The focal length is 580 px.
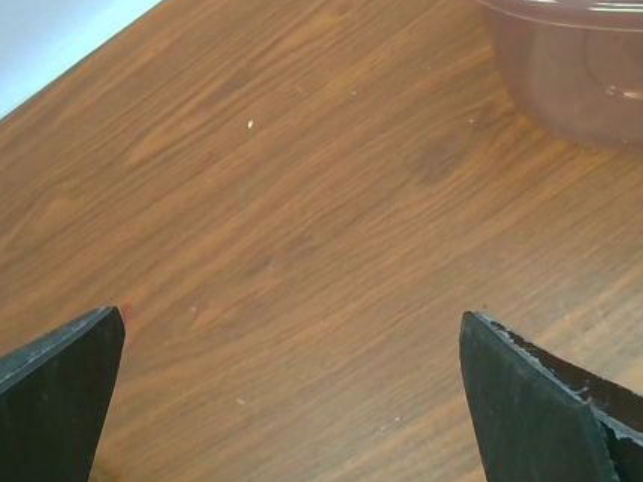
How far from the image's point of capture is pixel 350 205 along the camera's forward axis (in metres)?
0.405

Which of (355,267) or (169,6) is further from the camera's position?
(169,6)

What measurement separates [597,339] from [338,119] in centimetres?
23.2

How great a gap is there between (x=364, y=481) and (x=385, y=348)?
3.03 inches

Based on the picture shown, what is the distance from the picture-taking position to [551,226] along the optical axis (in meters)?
0.348

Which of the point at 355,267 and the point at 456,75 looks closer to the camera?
the point at 355,267

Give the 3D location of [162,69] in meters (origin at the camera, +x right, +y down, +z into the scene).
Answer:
(-0.147, -0.158, 0.532)

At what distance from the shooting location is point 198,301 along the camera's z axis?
1.384 ft

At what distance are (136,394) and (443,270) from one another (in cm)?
23.0

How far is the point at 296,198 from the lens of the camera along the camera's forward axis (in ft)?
1.388

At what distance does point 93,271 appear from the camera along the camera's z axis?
0.470 m

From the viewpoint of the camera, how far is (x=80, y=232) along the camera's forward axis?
0.493m

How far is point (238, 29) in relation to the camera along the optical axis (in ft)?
1.685

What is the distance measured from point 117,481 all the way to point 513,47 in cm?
39.7

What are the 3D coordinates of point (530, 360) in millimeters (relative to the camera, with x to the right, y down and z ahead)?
(38, 22, 107)

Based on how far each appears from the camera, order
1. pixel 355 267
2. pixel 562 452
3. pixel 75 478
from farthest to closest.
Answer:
pixel 355 267 > pixel 75 478 > pixel 562 452

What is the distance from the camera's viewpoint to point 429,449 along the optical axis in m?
0.327

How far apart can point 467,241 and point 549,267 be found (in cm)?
5.1

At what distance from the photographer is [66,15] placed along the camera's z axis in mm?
576

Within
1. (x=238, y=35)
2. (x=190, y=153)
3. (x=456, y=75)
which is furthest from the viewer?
(x=238, y=35)

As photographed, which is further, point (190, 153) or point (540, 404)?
point (190, 153)

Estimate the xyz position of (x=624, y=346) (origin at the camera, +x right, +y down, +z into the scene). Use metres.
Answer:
(0.162, 0.056, 0.310)

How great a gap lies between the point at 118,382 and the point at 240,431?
0.353 ft
